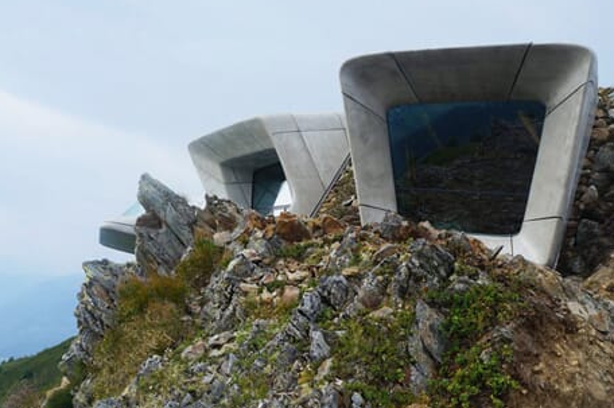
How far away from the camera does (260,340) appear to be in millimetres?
6967

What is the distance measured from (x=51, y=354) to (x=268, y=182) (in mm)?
45359

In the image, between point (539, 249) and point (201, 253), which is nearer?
point (201, 253)

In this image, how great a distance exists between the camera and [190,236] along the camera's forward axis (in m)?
11.8

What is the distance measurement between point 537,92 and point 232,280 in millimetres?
9528

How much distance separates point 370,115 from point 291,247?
6.68 meters

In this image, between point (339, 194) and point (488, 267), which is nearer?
point (488, 267)

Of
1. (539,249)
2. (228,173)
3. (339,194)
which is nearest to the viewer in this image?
(539,249)

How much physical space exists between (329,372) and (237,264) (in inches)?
139

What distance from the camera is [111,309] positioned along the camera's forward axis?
10.3m

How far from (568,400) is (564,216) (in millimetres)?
8252

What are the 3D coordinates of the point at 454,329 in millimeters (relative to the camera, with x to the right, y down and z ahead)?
(1739, 1480, 6125)

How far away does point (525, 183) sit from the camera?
14.1 metres

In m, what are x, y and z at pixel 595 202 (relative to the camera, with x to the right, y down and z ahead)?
(8.33, -0.03, 15.10)

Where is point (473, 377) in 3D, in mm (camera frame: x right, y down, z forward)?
(1761, 1842, 5488)

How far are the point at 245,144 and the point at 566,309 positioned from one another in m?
17.8

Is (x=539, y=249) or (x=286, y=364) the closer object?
(x=286, y=364)

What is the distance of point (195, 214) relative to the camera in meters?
12.2

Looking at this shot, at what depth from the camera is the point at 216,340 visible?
755 cm

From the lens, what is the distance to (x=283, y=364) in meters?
6.32

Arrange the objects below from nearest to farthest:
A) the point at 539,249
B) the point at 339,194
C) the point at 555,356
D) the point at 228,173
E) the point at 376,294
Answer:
the point at 555,356
the point at 376,294
the point at 539,249
the point at 339,194
the point at 228,173

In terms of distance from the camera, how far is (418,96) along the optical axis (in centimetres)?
1463

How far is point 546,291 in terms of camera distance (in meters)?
6.79
